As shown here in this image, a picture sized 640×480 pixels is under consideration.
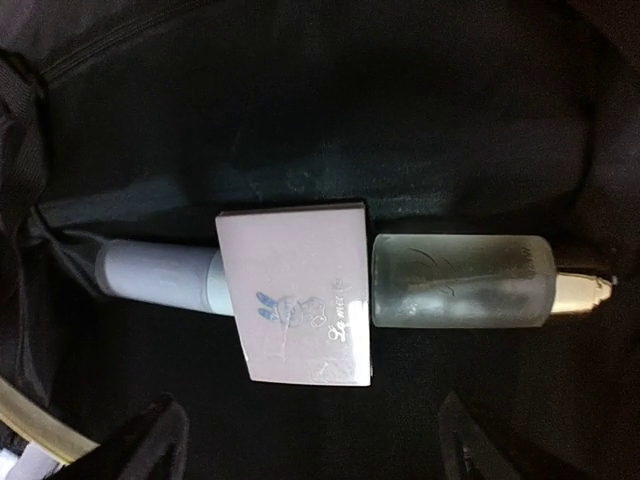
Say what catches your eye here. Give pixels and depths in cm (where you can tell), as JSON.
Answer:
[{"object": "grey tube", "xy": [160, 277], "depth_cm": 15.2}, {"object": "frosted glass bottle", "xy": [460, 279]}, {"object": "pink flat case", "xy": [295, 294], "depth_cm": 12.2}]

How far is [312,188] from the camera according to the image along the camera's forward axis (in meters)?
0.112

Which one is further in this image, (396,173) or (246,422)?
(246,422)

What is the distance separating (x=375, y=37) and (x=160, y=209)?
103 millimetres

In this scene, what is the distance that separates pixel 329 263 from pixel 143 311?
0.420ft

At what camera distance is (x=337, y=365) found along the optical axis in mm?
128

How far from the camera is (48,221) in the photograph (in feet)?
0.490

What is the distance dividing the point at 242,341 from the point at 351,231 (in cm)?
6.5

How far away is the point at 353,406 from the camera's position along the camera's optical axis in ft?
0.462

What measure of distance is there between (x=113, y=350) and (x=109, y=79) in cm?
15.7

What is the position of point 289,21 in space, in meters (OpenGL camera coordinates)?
(-0.007, 0.069, -0.093)

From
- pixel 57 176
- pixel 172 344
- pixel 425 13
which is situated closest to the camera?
pixel 425 13

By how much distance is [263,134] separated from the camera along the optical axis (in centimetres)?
10.9

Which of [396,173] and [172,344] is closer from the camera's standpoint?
[396,173]

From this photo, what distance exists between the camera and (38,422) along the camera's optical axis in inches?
5.93

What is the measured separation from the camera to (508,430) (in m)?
0.065

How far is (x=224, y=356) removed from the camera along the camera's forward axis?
0.530ft

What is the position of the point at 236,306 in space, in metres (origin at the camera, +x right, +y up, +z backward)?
(-0.030, -0.025, -0.130)
